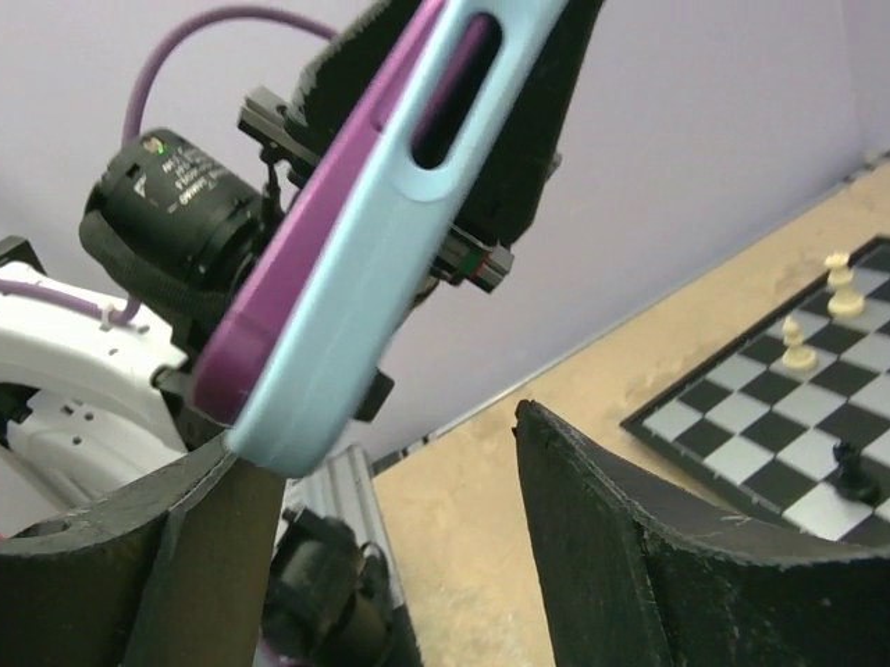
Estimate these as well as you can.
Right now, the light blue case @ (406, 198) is 3.5 inches from the gripper tips.
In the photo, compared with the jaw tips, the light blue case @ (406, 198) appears higher.
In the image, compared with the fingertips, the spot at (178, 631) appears lower.
